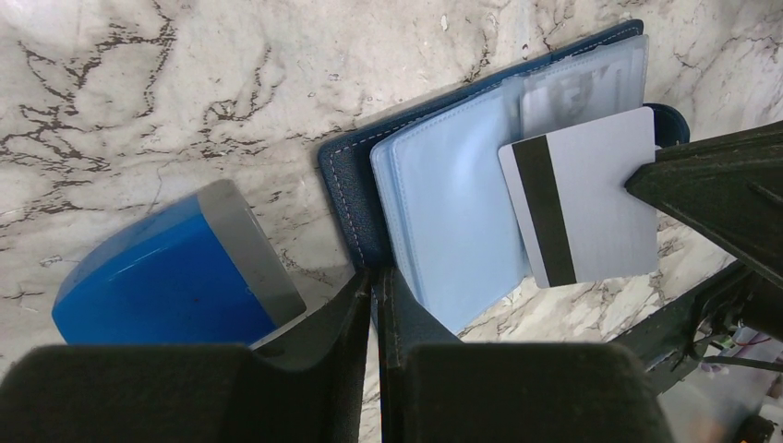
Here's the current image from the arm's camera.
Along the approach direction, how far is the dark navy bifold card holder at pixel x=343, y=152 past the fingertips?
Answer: 19 millimetres
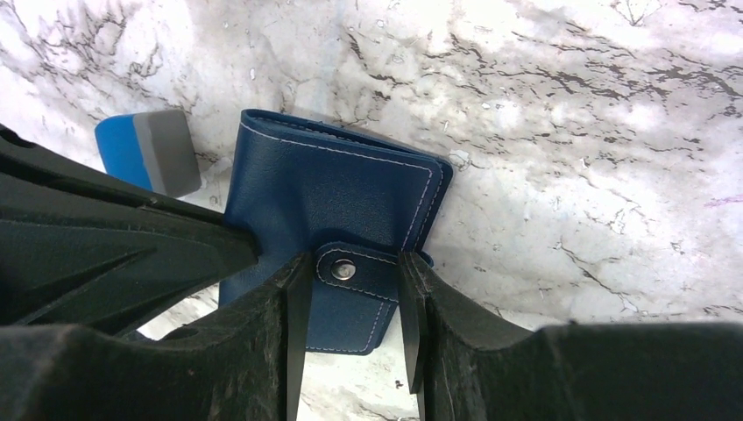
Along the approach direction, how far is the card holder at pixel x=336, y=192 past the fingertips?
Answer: 13 millimetres
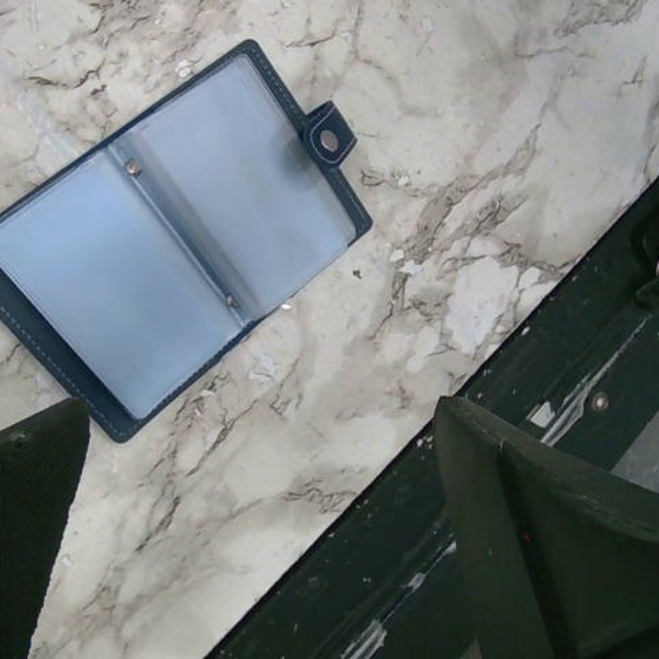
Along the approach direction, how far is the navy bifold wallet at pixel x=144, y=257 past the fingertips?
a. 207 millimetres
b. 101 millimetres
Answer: b
